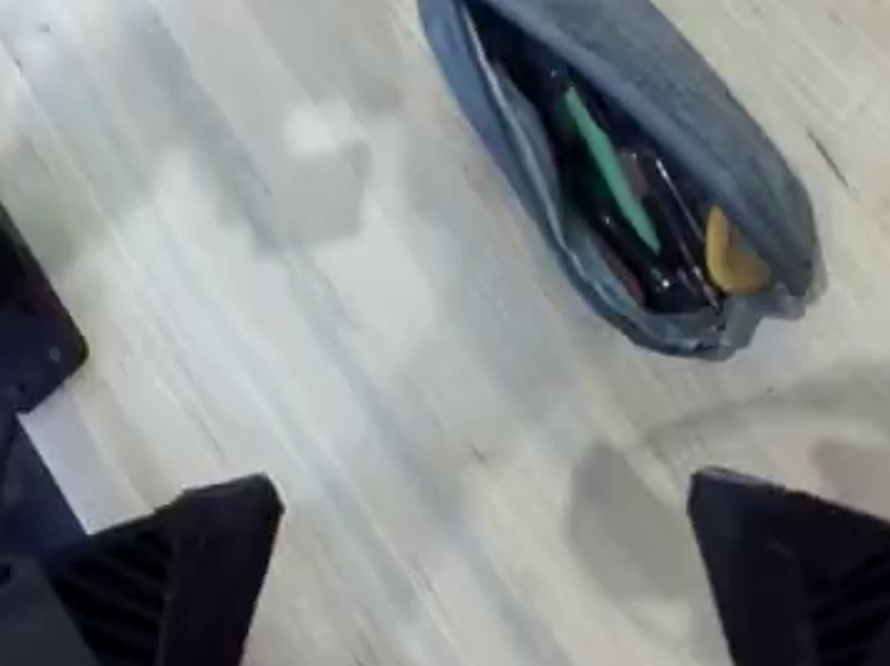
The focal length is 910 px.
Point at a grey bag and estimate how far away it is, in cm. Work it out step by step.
Location: (607, 36)
Opposite edges: (528, 207), (721, 85)
Span in the image = √((721 - 528)² + (207 - 85)²) = 228 px
Physical span ≈ 9.3 cm
Depth = focal length · physical span / span in the image = 910 · 9.3 / 228 = 37.1 cm
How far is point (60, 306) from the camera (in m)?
0.53
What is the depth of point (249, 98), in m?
0.48
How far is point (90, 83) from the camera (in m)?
0.51
